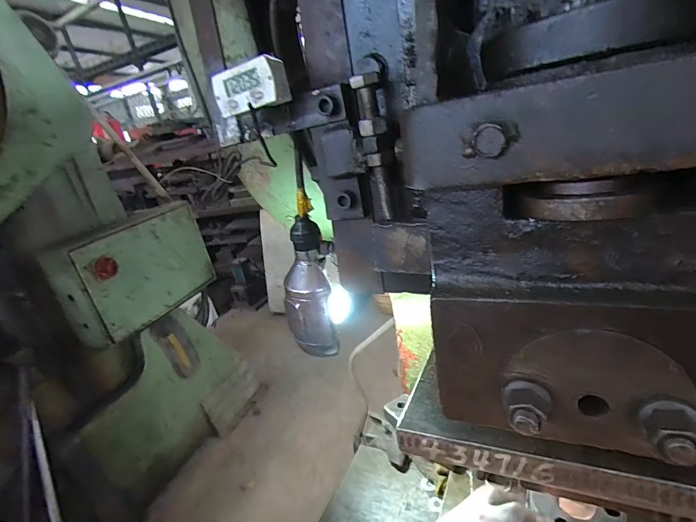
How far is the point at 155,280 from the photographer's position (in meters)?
1.57

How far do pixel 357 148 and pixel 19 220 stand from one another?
4.183 feet

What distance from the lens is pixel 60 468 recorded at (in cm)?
138.1

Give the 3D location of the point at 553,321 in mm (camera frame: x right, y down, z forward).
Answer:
(133, 39, 255)

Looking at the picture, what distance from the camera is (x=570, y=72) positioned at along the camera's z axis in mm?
217

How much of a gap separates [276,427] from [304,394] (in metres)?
0.34

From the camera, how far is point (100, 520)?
1.41 metres

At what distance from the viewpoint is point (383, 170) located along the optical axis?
13.91 inches

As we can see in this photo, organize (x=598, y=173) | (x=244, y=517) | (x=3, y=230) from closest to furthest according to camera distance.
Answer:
1. (x=598, y=173)
2. (x=3, y=230)
3. (x=244, y=517)

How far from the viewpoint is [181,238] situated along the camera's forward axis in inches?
65.32

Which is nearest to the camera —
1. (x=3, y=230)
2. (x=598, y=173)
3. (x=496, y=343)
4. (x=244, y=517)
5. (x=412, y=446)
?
(x=598, y=173)

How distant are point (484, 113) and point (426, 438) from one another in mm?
259

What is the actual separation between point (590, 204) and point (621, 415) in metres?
0.14

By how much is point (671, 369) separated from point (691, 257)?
0.07 m

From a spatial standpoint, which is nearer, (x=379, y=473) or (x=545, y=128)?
(x=545, y=128)

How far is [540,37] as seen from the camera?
0.736ft

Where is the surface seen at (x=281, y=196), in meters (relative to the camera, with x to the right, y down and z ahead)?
(-0.111, -0.107, 0.658)

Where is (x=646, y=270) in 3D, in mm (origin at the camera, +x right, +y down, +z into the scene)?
(179, 6, 235)

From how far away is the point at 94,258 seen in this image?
4.271ft

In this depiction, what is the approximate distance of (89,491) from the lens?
145.5 centimetres

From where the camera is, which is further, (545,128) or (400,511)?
(400,511)

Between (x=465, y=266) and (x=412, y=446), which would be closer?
(x=465, y=266)

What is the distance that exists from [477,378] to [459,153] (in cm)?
15.8
